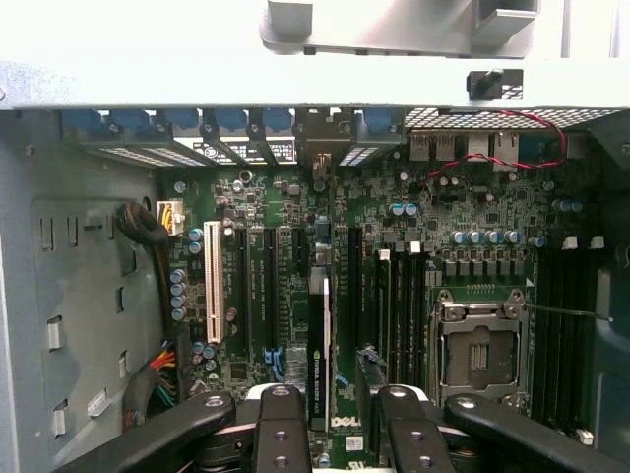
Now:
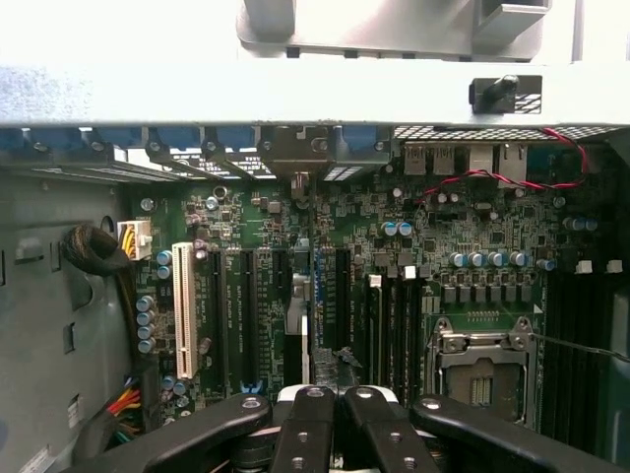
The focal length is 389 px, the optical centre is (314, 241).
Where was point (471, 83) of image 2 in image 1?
[468, 75]
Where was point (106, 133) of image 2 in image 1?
[171, 114]
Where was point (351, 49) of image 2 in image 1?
[362, 49]
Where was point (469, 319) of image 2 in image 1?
[467, 291]
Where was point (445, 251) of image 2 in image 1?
[446, 230]
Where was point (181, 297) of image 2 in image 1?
[211, 269]
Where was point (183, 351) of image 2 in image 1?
[213, 318]
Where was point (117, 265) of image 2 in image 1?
[160, 237]
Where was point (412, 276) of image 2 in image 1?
[417, 250]
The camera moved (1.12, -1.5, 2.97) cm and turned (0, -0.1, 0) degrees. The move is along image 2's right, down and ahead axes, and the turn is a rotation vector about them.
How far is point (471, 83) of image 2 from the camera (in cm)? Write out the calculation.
Same point in image 1: (468, 75)
Lens distortion: small
With the camera's turn undone = (468, 75) rotated by (0, 0.1, 0) degrees = (469, 75)
Disparity in y = 75 − 83 = -8 px, too small to triangulate
Estimated depth ≈ 10.1 cm
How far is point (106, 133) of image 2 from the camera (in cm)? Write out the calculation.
Same point in image 1: (171, 114)
Lens distortion: small
With the camera's turn undone = (171, 114) rotated by (0, 0.1, 0) degrees = (172, 114)
Disparity in x = 172 − 106 = 66 px
Pixels from centre = 172 − 314 = -142 px
Depth = (focal length × move right − pixels from centre × move ahead) / disparity = (389 × 1.12 − (-142) × 2.97) / 66 = (435.68 − (-421.74)) / 66 = 857.42 / 66 = 13.0 cm
